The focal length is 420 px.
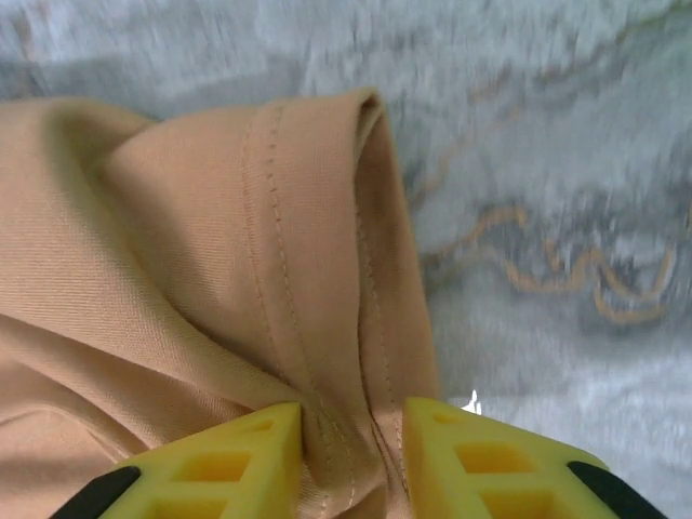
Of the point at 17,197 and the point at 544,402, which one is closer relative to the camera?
the point at 17,197

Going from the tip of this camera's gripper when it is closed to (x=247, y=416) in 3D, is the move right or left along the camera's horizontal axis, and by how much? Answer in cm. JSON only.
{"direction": "left", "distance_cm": 2.1}

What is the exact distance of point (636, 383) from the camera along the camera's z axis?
3.97 inches

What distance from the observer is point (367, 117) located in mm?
82

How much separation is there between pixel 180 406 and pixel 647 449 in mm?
113

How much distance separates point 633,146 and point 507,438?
67 mm

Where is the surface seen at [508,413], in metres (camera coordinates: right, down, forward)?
(0.040, 0.038, 0.103)

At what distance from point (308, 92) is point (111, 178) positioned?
44 millimetres

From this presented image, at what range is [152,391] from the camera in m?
0.09

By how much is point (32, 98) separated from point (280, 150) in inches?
2.27

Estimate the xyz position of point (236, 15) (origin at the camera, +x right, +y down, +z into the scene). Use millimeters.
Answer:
(-23, -50, 86)

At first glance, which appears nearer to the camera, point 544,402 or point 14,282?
point 14,282

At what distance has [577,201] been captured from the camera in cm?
9.2

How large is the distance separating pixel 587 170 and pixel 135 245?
97 millimetres

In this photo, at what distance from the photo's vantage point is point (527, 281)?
0.315ft

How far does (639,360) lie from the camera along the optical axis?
0.10 meters

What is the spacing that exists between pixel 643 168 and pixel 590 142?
0.52 inches

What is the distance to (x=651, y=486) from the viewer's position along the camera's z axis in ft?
0.35

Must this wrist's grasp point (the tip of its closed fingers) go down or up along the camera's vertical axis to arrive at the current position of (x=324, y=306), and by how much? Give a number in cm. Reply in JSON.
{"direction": "up", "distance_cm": 2.6}

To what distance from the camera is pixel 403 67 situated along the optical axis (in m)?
0.09

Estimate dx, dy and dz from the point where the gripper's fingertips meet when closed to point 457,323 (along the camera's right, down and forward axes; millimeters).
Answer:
(25, -20, 5)

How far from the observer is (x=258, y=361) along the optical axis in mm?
87

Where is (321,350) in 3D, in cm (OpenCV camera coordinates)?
(-0.5, 1.9, 8.7)

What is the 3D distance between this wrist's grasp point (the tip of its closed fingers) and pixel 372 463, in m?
0.01
